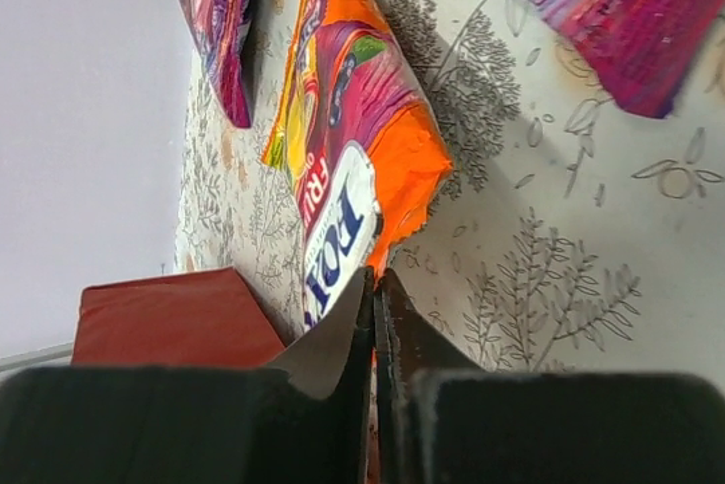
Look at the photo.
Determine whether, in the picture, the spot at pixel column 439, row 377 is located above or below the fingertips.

below

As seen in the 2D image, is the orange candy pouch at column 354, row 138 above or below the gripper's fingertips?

above

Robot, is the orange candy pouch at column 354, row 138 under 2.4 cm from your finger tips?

no

